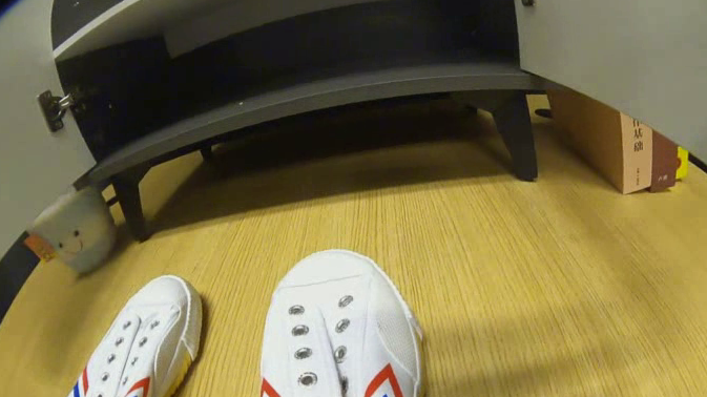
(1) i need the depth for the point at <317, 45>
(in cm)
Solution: From the lens, the point at <317, 45> is about 53.0 cm away.
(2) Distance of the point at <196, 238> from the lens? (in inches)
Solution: The depth of the point at <196, 238> is 14.2 in.
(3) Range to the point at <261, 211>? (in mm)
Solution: The point at <261, 211> sits 377 mm from the camera.
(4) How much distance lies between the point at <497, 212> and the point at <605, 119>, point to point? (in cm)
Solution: The point at <497, 212> and the point at <605, 119> are 17.8 cm apart.
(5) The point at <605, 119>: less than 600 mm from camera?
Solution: yes
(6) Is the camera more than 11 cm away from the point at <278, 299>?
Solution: yes
